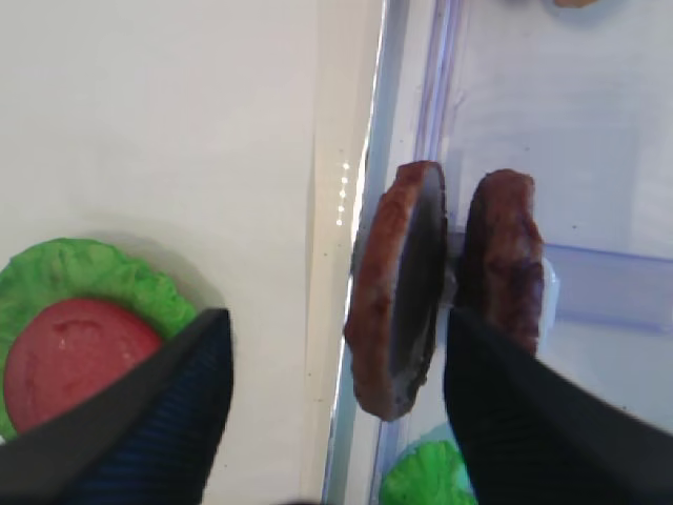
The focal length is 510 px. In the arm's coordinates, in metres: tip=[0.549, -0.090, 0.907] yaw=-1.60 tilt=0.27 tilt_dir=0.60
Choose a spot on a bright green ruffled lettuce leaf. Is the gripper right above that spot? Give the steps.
Bright green ruffled lettuce leaf: pixel (61, 268)
Where the gripper would land: (351, 309)
Gap right in the image ≈ -0.147 m
Gap up in the image ≈ -0.010 m (as if seen from straight overhead; perspective puts the point's pixel above the landing spot)
Image right, in the arm's axes = (cos(yaw), sin(yaw)) = (cos(-1.60), sin(-1.60)) = (-0.029, -1.000)
Image up, in the arm's axes = (-sin(yaw), cos(yaw)) = (1.000, -0.029)
Move = gap right * image right + gap up * image up = -0.147 * (-0.029, -1.000) + (-0.010) * (1.000, -0.029) = (-0.006, 0.147) m
Target = tip + move = (0.549, -0.090) + (-0.006, 0.147) = (0.543, 0.057) m
Distance to move = sqrt((-0.006)^2 + 0.147^2) = 0.147 m
Lined up (within 0.02 m)? 0.147 >= 0.02, so no
